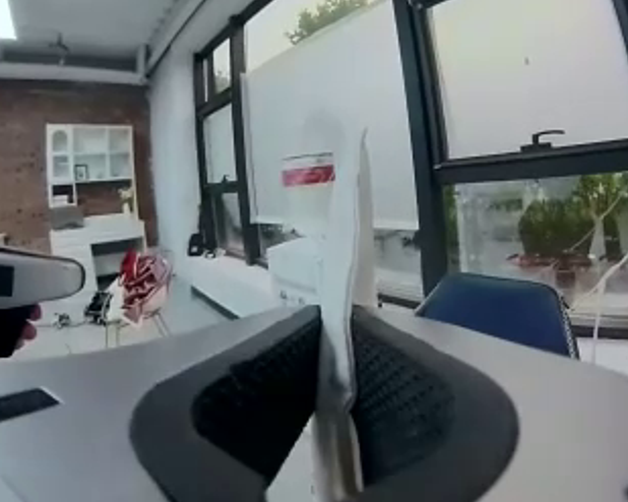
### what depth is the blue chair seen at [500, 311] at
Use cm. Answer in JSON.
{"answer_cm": 66.3}

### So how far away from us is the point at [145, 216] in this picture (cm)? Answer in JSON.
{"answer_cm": 380.2}

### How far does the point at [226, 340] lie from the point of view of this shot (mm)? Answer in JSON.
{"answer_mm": 94}

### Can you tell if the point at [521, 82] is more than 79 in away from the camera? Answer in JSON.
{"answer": false}

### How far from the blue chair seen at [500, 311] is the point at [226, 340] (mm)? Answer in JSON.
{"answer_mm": 736}

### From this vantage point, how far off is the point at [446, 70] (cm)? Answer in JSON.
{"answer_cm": 112.0}

